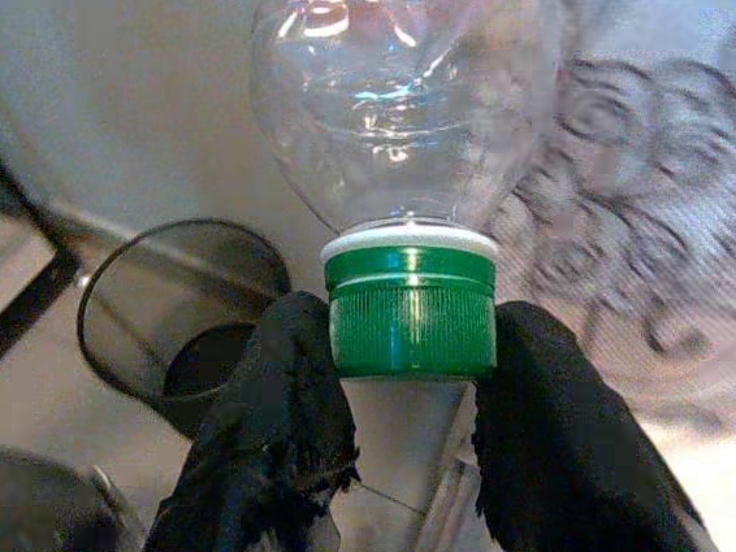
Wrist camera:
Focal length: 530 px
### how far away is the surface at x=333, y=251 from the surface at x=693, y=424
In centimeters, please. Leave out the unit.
15.4

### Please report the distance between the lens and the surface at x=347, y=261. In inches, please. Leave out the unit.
3.2

